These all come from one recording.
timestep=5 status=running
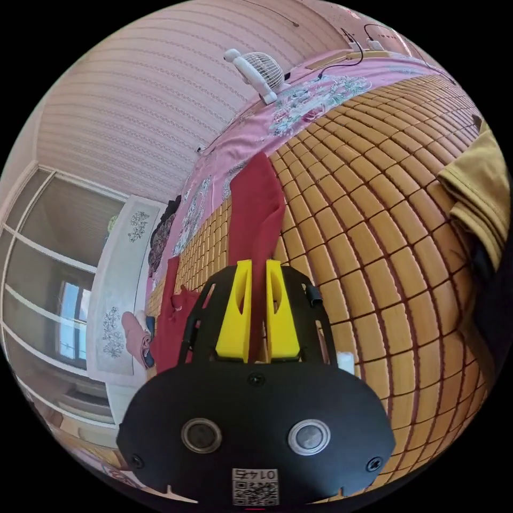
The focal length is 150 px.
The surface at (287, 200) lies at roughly 196 millimeters from the camera.
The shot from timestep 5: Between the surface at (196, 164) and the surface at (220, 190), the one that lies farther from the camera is the surface at (196, 164).
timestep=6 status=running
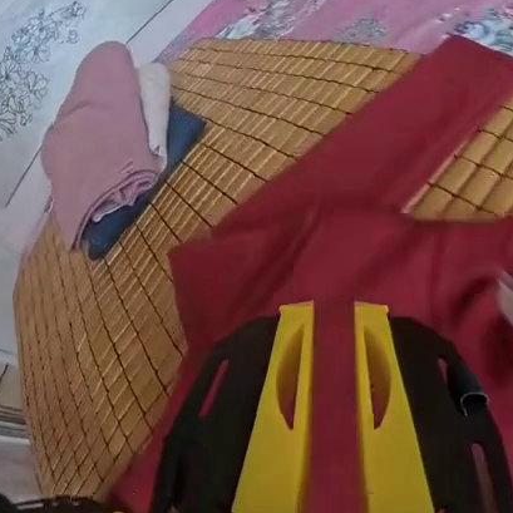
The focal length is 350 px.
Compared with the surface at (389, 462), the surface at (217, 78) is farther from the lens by 554 millimeters.
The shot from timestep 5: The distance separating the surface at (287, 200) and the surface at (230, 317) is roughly 175 millimeters.
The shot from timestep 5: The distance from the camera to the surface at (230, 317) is 73 millimeters.
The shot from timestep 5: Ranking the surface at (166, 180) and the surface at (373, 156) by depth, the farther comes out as the surface at (166, 180).
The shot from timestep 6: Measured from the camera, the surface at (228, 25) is 747 millimeters away.
